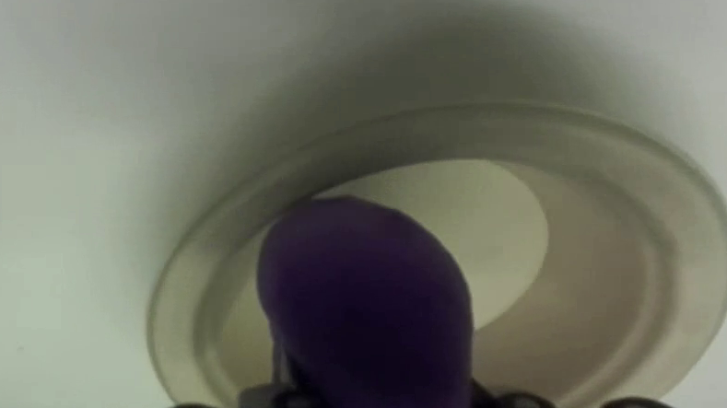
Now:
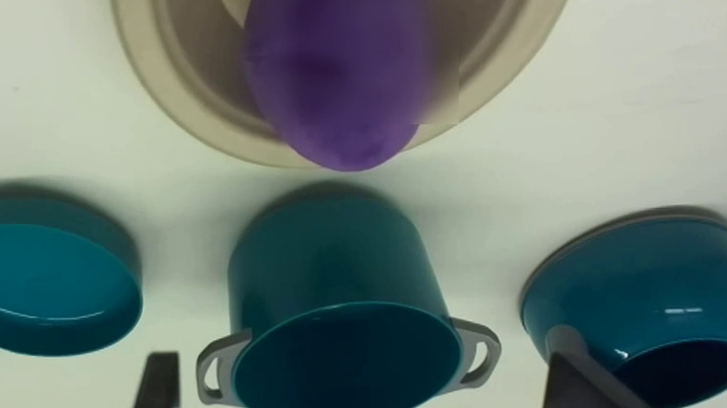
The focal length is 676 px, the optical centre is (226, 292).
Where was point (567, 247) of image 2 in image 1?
out of view
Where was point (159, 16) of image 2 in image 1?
[193, 336]
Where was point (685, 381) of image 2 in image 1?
out of view
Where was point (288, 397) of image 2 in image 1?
out of view
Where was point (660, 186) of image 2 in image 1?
out of view
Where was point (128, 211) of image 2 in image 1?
out of view
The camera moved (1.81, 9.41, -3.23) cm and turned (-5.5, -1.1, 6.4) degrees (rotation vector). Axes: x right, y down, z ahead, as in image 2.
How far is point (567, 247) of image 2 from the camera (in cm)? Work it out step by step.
Same point in image 1: out of view, so can't triangulate
Estimated depth ≈ 39.9 cm
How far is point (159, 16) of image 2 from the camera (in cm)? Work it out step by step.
Same point in image 1: (193, 336)
Lens distortion: small
Without the rotation = (193, 336) rotated by (5.5, 1.1, -6.4) degrees = (208, 274)
Parallax in y = 274 - 16 = 258 px
Pixels from centre = 274 - 292 = -18 px
Depth = (focal length × move down - pixels from centre × move ahead) / parallax = (676 × 9.41 - (-18) × (-3.23)) / 258 = (6361.16 - 58.14) / 258 = 6303.02 / 258 = 24.4 cm
